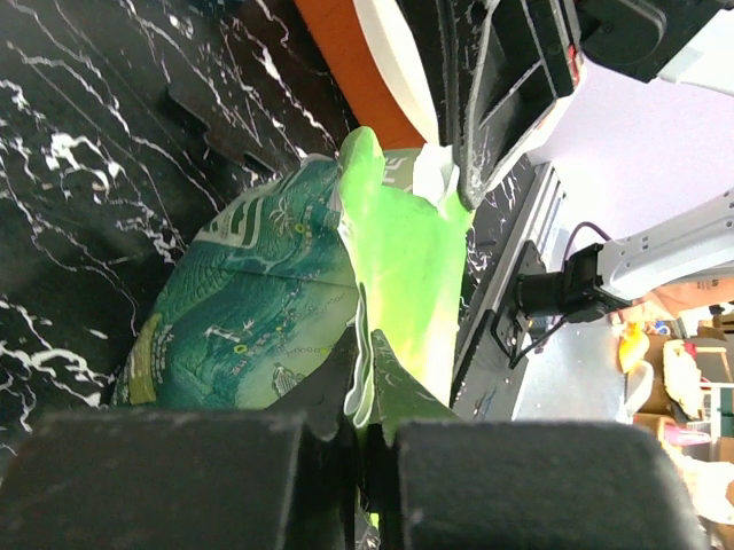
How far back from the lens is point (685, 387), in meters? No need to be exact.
3.09 meters.
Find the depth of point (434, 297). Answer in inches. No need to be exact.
7 inches.
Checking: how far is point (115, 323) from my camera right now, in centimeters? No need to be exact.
28 centimeters.
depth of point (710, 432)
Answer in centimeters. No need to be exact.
382 centimeters.
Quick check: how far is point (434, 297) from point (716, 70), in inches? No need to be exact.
10 inches.
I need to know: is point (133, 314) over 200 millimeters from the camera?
Yes.
